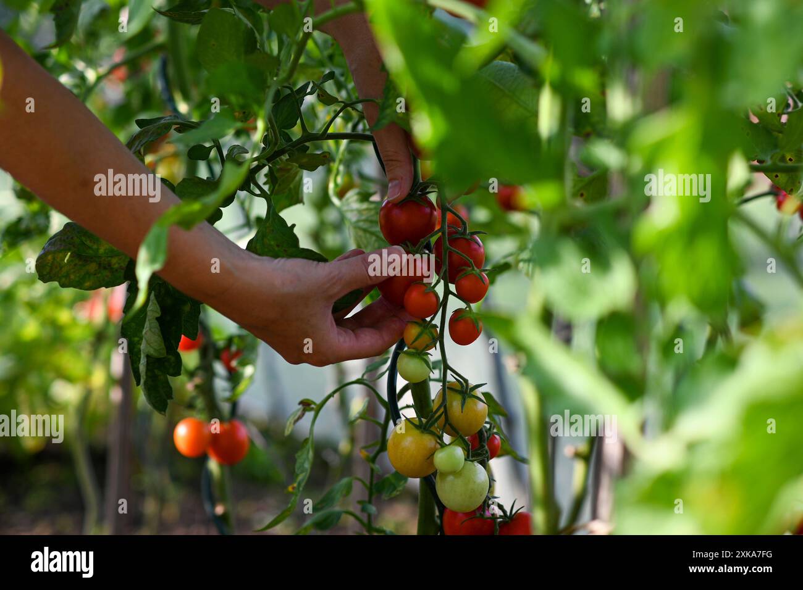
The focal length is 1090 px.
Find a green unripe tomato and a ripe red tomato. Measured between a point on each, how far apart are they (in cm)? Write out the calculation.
Green unripe tomato: at (462, 487), depth: about 71.3 cm
Ripe red tomato: at (407, 220), depth: about 76.0 cm
Offset in the image plane: about 18.1 cm
Depth offset = 76.0 - 71.3 = 4.7 cm
Straight-line distance = sqrt(offset in the image plane^2 + depth offset^2) = sqrt(18.1^2 + 4.7^2) = 18.7 cm
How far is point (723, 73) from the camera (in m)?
0.423
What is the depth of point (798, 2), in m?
0.418
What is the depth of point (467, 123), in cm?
43.8
